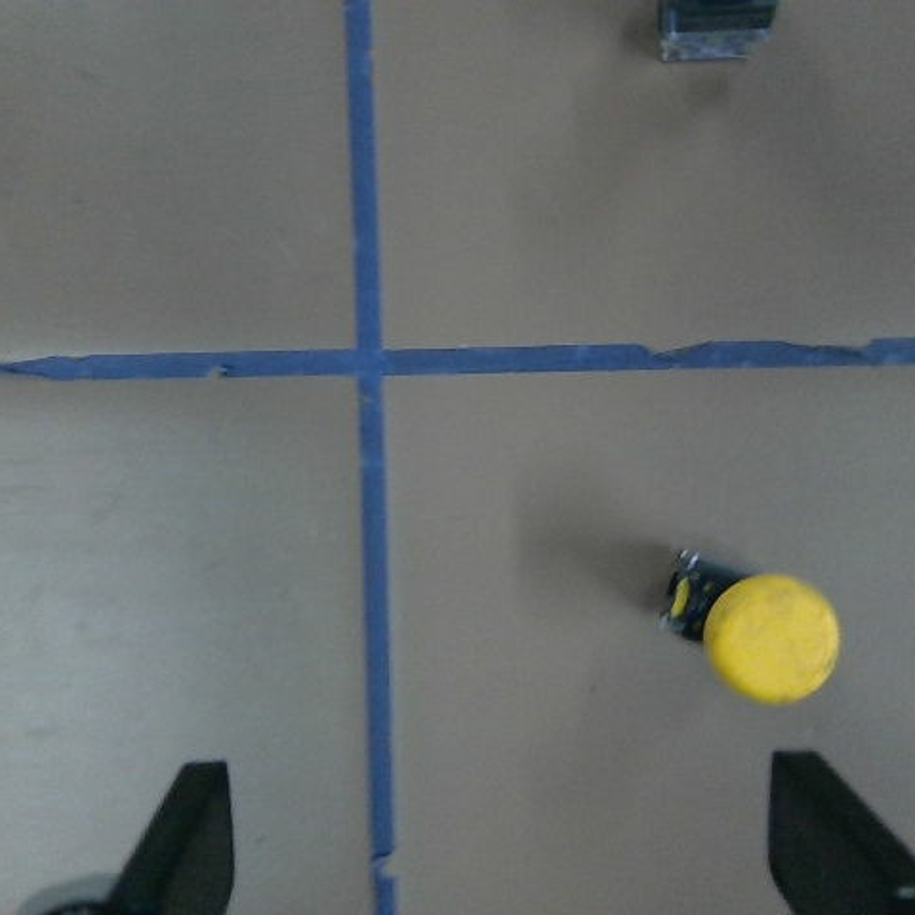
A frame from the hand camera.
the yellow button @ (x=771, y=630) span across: 39 mm
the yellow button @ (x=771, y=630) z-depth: 261 mm
